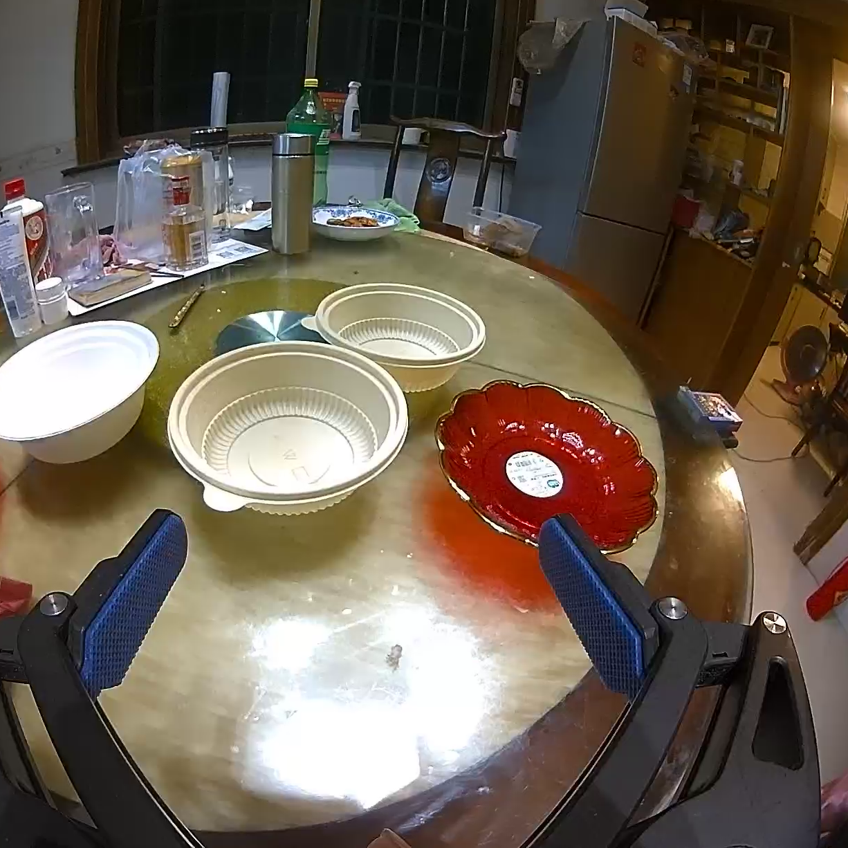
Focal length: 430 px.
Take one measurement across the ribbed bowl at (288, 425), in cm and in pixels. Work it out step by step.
Physical size ~ 13.9 cm
Edges: (167, 428), (409, 428)
Size in the image = 409 - 167 = 242 px
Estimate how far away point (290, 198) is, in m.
0.58
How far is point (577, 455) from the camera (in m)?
0.29
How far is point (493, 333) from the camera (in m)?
0.51
